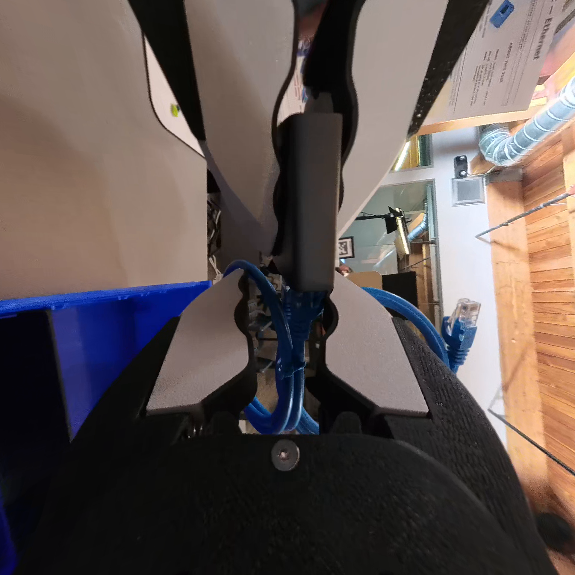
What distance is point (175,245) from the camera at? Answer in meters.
0.382 meters.
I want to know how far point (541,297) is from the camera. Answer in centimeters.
303.2 centimeters.
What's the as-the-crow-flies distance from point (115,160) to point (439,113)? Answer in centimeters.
54.7 centimeters.
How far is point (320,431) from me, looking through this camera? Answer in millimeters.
127 millimeters.
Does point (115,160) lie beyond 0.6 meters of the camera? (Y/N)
N.
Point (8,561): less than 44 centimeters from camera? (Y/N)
Y.
